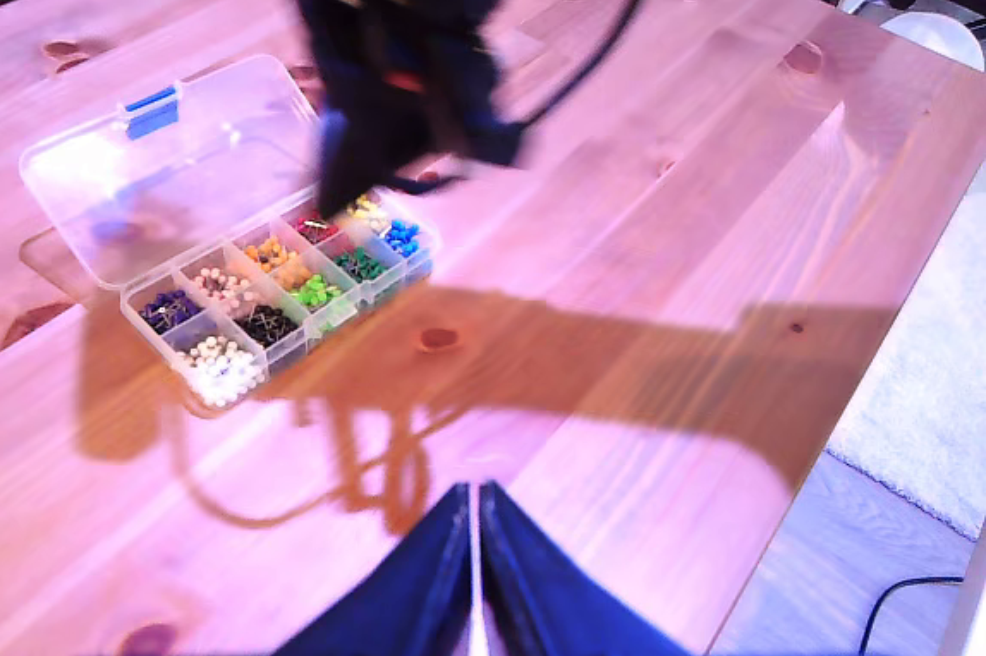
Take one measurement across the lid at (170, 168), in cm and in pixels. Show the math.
Real size ≈ 12.7 cm
Endpoints: (57, 226), (305, 100)
Apparent size = sqrt((305 - 57)^2 + (226 - 100)^2) = 278 px
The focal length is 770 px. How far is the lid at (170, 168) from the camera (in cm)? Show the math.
Distance from the camera = focal length * real size / apparent size = 770 * 12.7 / 278 = 35.2 cm
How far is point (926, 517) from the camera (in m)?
1.159
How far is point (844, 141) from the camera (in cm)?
45.5
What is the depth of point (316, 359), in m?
0.319
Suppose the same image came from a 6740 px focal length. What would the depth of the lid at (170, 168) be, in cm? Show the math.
Distance from the camera = focal length * real size / apparent size = 6740 * 12.7 / 278 = 307.9 cm
